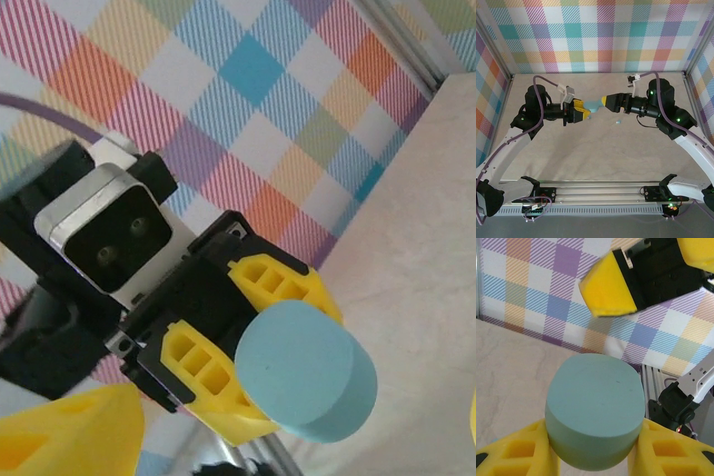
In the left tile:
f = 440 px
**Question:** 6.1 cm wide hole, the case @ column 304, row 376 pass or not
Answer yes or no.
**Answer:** Yes.

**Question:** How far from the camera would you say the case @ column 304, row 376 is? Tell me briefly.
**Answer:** From the lens, the case @ column 304, row 376 is about 14.4 cm away.

